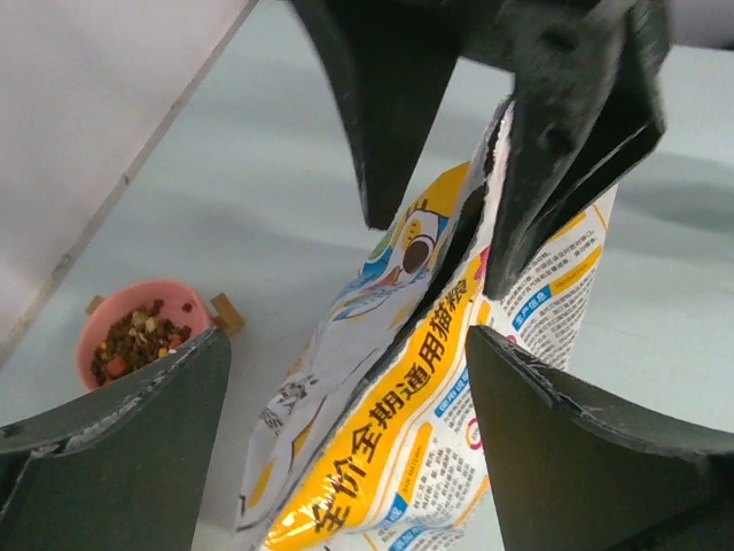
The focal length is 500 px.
Distance of the surface at (x=287, y=75) relative to the surface at (x=592, y=441), in millimeters? -> About 714 millimeters apart.
Compute the depth of the surface at (x=287, y=75) in camera coordinates. In millimeters, please. -> That's 700 millimeters.
depth from camera for the surface at (x=303, y=54)
In millimeters, please. -> I'd estimate 717 millimeters.
Please tell me whether the surface at (x=383, y=163) or the surface at (x=427, y=242) is farther from the camera. -> Looks like the surface at (x=427, y=242).
The surface at (x=592, y=441) closer than 30 millimeters to the lens? -> Nope
What is the depth value of the surface at (x=530, y=423), in millimeters? -> Looks like 98 millimeters.
How far does the surface at (x=565, y=463) lie from the point of view of this shot, in millimeters? -> It's roughly 82 millimeters from the lens.
